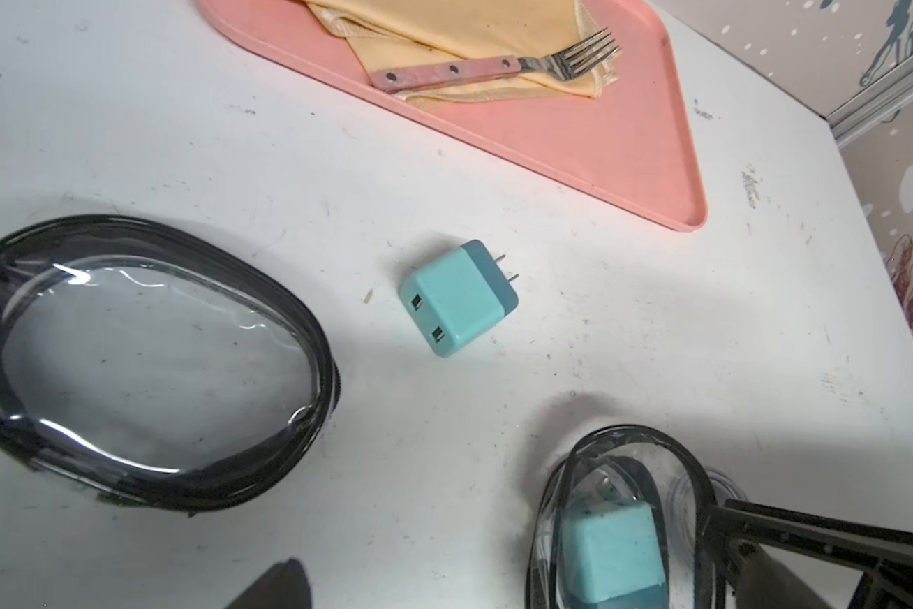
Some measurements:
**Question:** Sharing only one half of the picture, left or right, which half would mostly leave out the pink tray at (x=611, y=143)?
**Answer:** left

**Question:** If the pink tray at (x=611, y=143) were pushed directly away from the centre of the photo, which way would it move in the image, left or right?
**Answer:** right

